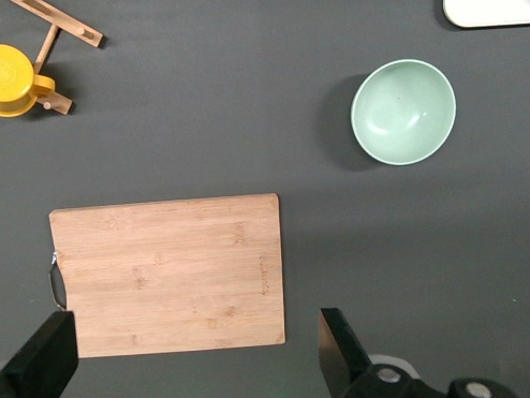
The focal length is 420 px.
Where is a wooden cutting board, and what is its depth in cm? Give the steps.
Pixel: (180, 276)
Edge pixels: (64, 284), (280, 268)
Span in the image = √((280 − 64)² + (284 − 268)²) = 217 px
True span ≈ 32.4 cm
Depth = focal length × true span / span in the image = 420 × 32.4 / 217 = 62.7 cm
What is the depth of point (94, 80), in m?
0.570
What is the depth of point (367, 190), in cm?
60.6
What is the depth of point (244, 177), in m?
0.600
